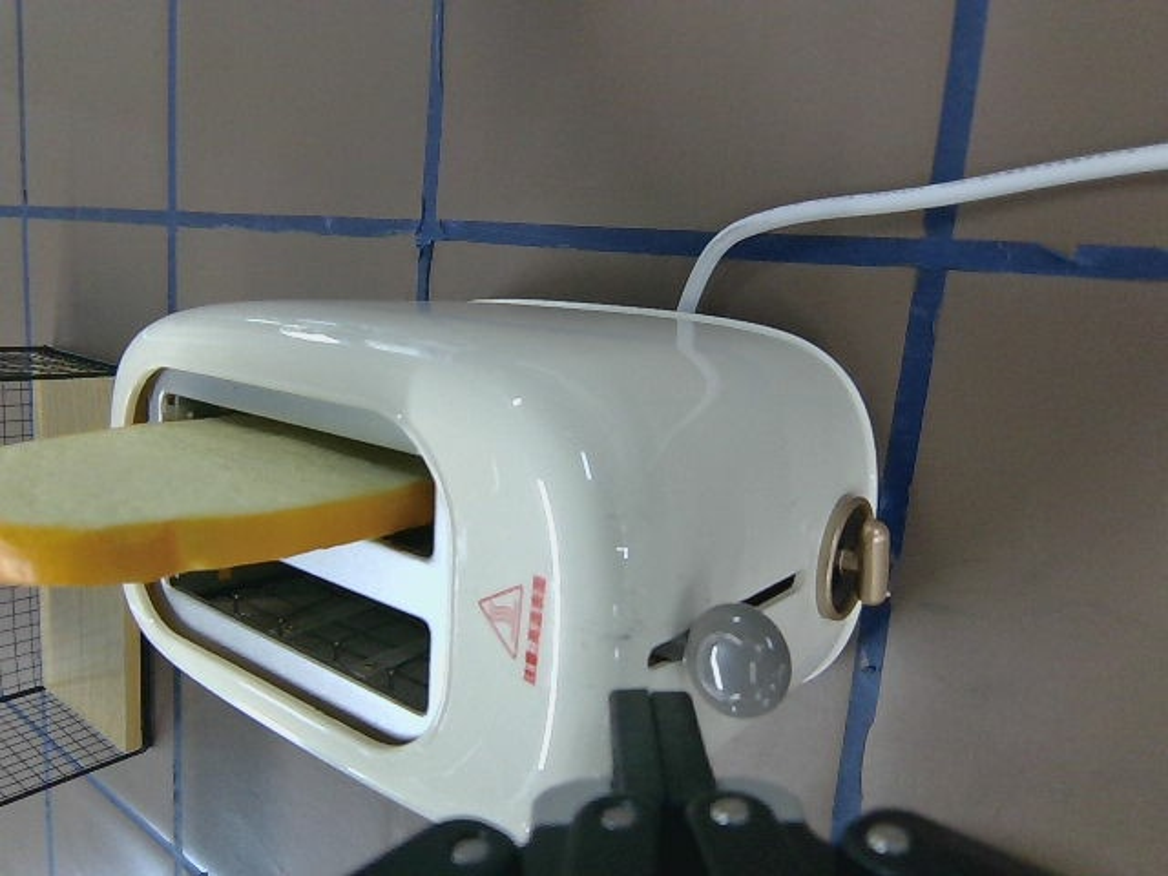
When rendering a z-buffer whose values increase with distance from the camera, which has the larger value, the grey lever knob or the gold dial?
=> The gold dial
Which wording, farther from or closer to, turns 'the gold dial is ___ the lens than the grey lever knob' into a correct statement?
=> Farther from
